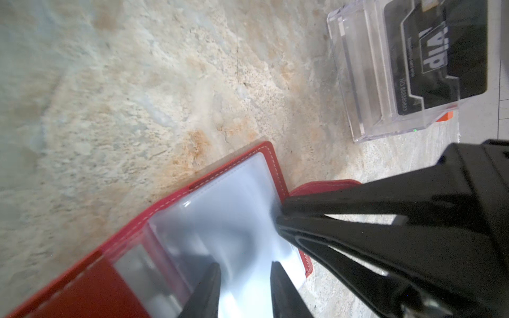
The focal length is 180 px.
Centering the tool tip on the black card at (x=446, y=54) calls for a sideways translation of 15 cm to the right.
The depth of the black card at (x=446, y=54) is 13 cm.
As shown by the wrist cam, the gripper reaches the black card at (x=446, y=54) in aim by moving up.
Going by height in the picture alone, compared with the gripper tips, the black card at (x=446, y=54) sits higher.
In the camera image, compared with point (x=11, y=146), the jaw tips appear lower.
